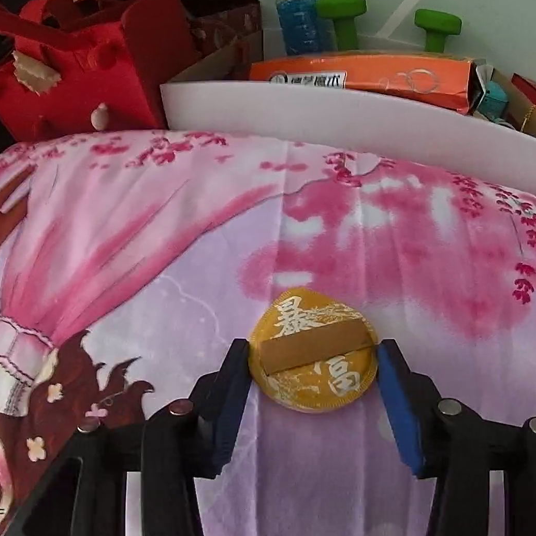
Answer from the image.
Judging by the image, how wide do you think the round yellow puff is? No need to be exact. Write numbers in words.
Two inches
Could you work out the distance between the round yellow puff seen at (313, 353) and the pink printed bedspread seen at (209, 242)? No need to be exact. Write numbers in words.
Three inches
The orange carton seen at (365, 73) to the bottle seen at (298, 14), how far? No need to be exact. Write numbers in words.
Ten inches
Which is farther out, the pink printed bedspread or the bottle?
The bottle
Which of the round yellow puff or the white bin is the shorter distance from the camera?
The round yellow puff
